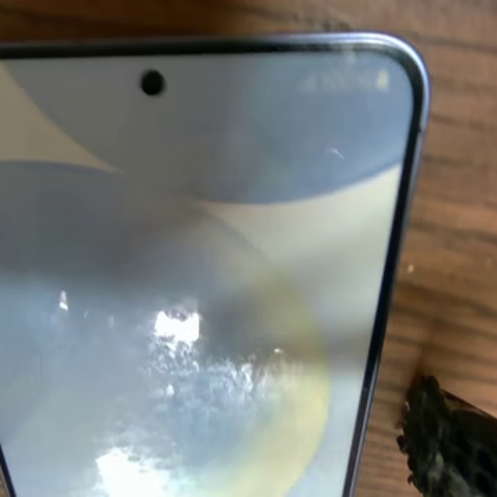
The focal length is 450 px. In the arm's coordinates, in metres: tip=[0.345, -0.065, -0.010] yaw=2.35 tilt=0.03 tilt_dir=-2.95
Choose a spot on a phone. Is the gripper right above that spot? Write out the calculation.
Phone: at (163, 181)
Going straight down, the gripper lands at: (198, 408)
Offset right in the image: about -0.006 m
Offset up in the image: about 0.051 m
Image right, in the arm's axes = (cos(yaw), sin(yaw)) = (cos(2.35), sin(2.35)) = (-0.703, 0.711)
Image up, in the arm's axes = (-sin(yaw), cos(yaw)) = (-0.711, -0.703)
Move = offset right * image right + offset up * image up = -0.006 * (-0.703, 0.711) + 0.051 * (-0.711, -0.703) = (-0.032, -0.040) m
Goal = tip + move = (0.345, -0.065) + (-0.032, -0.040) = (0.313, -0.105) m
Length of the move = sqrt((-0.032)^2 + (-0.040)^2) = 0.051 m
Lined up (within 0.02 m)? 0.051 >= 0.02, so no
